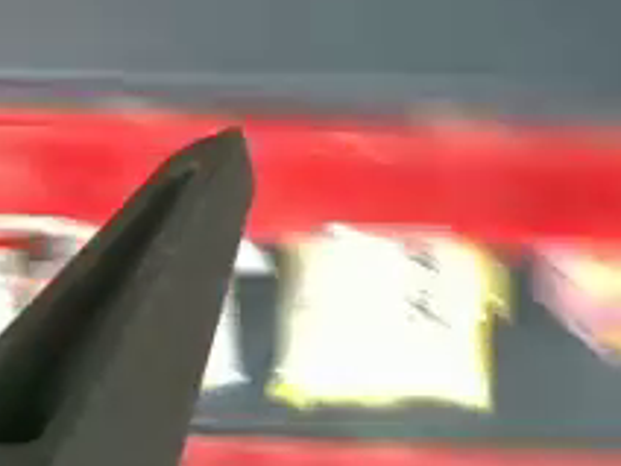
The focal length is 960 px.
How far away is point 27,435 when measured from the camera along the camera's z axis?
0.086 metres

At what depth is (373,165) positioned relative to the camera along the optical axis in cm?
25.1

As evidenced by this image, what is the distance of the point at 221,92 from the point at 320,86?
2.5 cm

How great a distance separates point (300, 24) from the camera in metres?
0.260

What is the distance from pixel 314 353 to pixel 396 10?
428 mm

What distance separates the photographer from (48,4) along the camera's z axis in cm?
28.1

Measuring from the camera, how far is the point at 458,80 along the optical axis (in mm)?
240

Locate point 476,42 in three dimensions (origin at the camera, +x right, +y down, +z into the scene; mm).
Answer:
(43, -49, 245)

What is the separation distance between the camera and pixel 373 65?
0.814 feet

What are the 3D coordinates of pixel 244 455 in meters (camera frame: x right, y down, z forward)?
(-0.040, 0.147, 0.670)

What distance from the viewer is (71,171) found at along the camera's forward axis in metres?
0.274

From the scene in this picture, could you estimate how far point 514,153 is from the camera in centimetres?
23.9

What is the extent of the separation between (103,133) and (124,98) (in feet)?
0.037

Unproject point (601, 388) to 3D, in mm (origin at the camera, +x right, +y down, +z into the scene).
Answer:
(191, 104, 614)

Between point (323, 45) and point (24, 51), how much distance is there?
7.9 cm

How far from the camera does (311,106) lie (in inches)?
9.71
